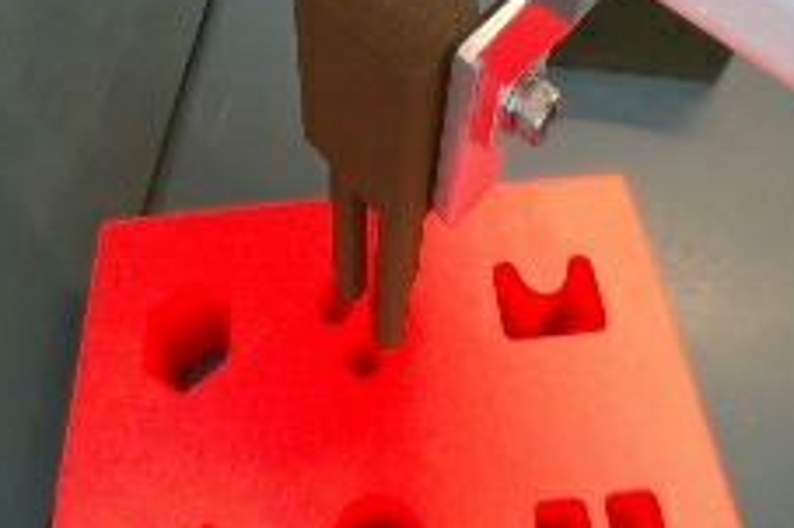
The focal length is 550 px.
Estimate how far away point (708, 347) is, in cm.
26.2
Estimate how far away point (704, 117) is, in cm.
32.4
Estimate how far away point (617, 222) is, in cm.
23.3
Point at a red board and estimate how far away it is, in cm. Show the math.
Pixel: (550, 470)
Endpoints: (71, 428), (708, 428)
Apparent size = 708 - 71 = 637 px
True size ≈ 22.9 cm
Depth = focal length × true size / apparent size = 550 × 22.9 / 637 = 19.8 cm
